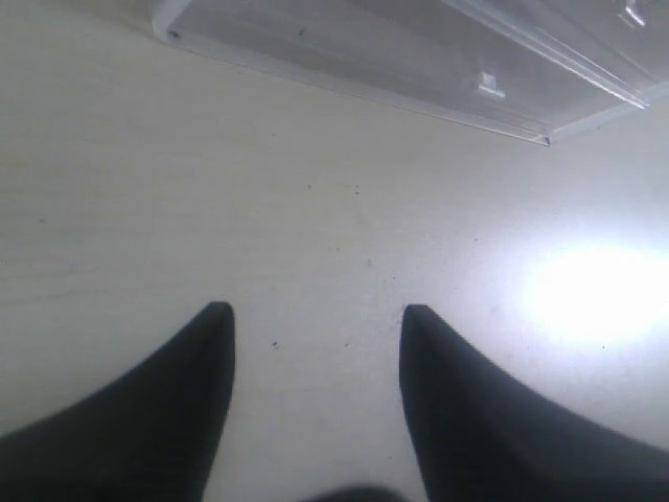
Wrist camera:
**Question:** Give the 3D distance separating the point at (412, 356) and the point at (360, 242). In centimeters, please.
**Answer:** 14

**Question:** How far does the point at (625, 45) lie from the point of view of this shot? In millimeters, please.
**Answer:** 291

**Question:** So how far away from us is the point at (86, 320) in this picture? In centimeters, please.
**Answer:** 16

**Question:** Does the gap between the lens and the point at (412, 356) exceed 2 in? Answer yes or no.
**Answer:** Yes

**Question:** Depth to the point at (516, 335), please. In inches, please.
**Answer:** 12

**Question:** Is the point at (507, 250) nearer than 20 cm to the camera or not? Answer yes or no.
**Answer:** No

